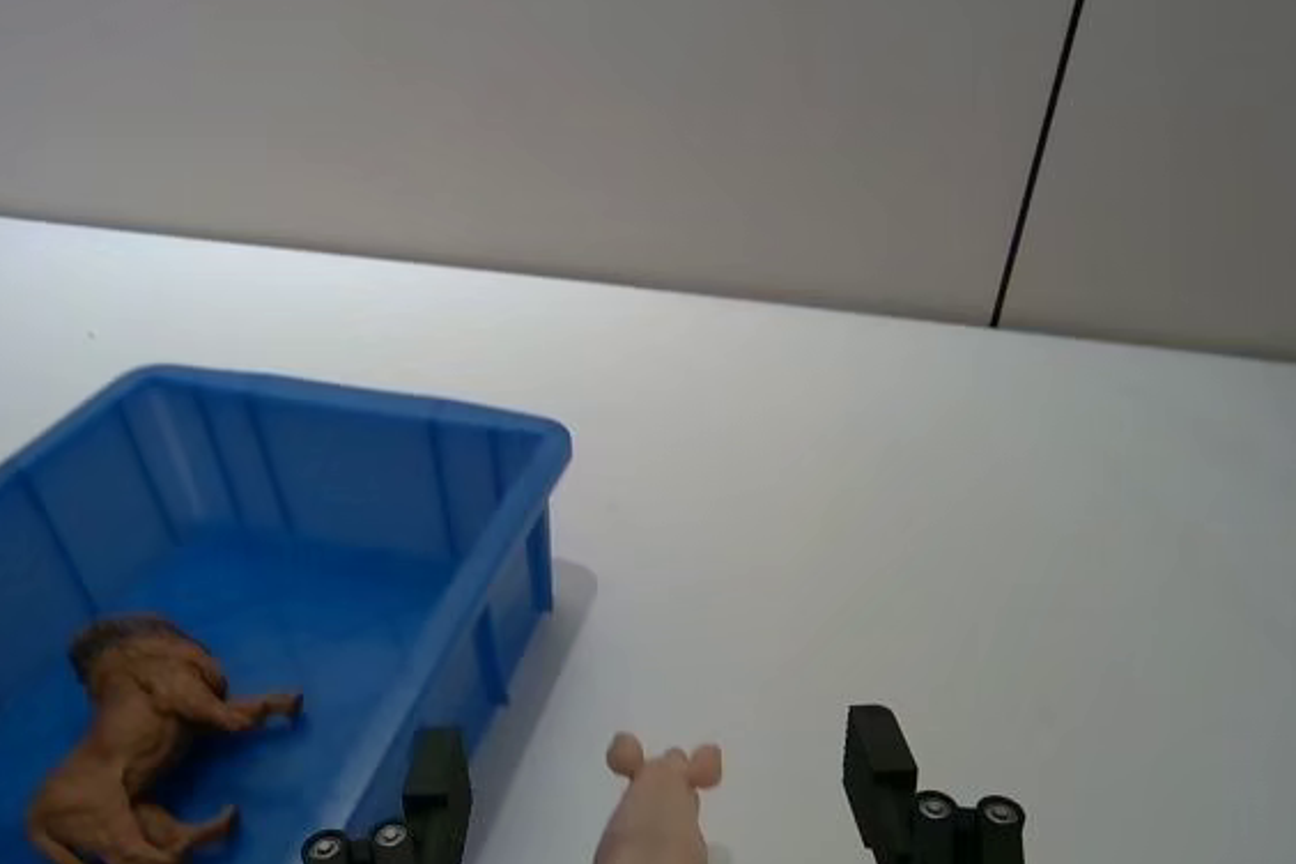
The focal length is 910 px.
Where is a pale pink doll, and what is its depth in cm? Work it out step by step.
Location: (656, 842)
Edges: (603, 833), (706, 840)
Span in the image = √((706 − 603)² + (840 − 833)²) = 103 px
Physical span ≈ 2.6 cm
Distance from the camera = focal length × physical span / span in the image = 910 × 2.6 / 103 = 23.0 cm
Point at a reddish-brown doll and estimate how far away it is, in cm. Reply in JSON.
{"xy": [132, 764], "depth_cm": 25.8}
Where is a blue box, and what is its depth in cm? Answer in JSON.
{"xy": [338, 403], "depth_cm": 32.9}
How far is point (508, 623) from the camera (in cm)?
30.4
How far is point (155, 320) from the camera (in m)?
0.525
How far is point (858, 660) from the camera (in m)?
0.328
